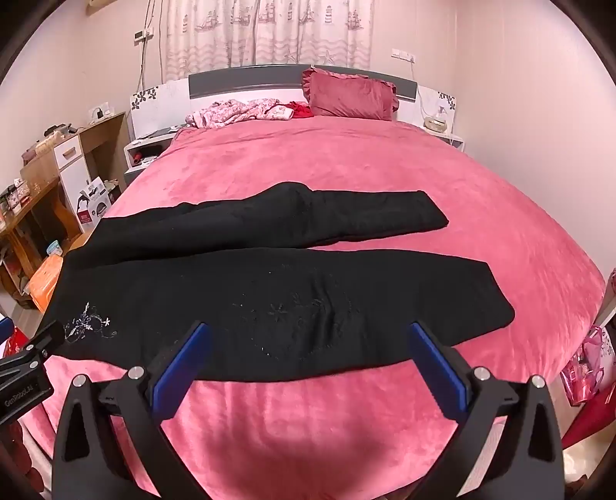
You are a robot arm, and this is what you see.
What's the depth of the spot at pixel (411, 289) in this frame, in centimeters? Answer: It's 32.0cm away.
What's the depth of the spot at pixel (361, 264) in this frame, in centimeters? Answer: It's 35.3cm away.
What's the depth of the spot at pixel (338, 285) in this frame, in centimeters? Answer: It's 32.3cm away.
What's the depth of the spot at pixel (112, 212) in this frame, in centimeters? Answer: It's 47.7cm away.
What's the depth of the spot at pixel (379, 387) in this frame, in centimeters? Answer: It's 22.3cm away.
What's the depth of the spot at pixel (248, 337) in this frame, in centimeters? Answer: It's 26.3cm away.
